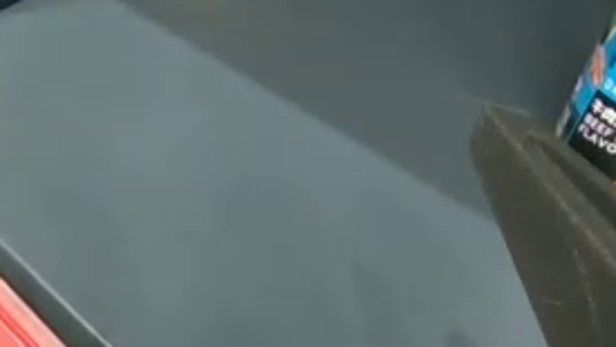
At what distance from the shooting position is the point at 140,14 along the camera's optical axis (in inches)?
12.96

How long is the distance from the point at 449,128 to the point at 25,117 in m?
0.17

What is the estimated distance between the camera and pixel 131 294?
0.23 metres

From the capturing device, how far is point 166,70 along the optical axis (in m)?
0.31

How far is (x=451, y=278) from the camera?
0.26m

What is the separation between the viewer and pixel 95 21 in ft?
1.05

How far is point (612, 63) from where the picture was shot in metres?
0.26

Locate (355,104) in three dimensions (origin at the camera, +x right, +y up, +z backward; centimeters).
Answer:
(1.8, 2.8, -31.1)

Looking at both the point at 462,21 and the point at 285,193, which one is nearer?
the point at 285,193

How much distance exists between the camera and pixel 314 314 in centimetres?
23.8

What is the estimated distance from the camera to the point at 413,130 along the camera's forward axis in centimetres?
30.4

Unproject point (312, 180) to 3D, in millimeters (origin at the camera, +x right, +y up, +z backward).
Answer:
(1, -3, -277)

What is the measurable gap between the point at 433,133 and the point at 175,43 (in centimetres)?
11.4

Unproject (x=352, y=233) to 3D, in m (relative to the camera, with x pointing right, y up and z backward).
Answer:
(0.014, -0.021, -0.263)

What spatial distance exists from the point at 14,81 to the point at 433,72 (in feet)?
0.59

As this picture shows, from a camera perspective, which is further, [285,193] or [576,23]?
[576,23]

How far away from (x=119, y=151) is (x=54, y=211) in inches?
1.44

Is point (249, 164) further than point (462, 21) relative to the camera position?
No

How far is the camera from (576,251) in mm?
104

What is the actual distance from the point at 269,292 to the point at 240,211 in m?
0.03
